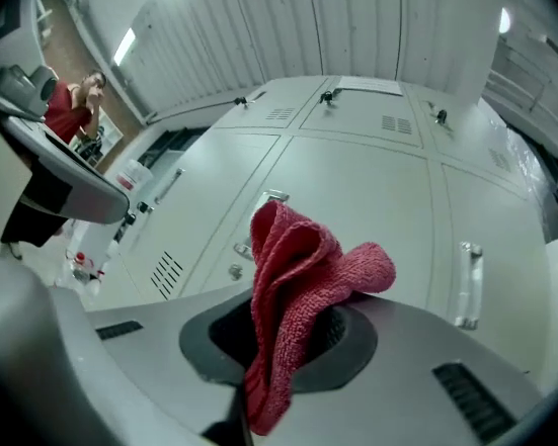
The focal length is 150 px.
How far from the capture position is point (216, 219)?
0.24 metres

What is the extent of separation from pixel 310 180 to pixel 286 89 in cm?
45.4

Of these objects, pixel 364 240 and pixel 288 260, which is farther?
pixel 364 240

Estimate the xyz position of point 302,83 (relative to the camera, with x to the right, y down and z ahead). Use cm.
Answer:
(8.3, -50.8, 42.4)

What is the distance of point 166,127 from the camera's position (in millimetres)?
3080

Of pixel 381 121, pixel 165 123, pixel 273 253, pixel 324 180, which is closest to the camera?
pixel 273 253

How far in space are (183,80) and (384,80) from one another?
330.7 cm

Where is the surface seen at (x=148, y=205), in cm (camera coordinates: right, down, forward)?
(-31.0, -3.3, 30.0)

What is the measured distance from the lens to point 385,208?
0.17 metres

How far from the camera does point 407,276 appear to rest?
0.14 m

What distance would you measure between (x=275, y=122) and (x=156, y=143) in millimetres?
4415

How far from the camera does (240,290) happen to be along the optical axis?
8.8cm

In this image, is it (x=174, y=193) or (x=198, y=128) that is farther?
(x=198, y=128)

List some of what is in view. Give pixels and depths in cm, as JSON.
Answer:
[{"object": "pale grey metal locker doors", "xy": [366, 193], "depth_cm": 19.1}]

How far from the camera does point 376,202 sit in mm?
182

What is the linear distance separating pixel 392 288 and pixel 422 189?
147mm

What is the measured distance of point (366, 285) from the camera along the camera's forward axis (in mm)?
72

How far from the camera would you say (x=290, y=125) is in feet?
1.00
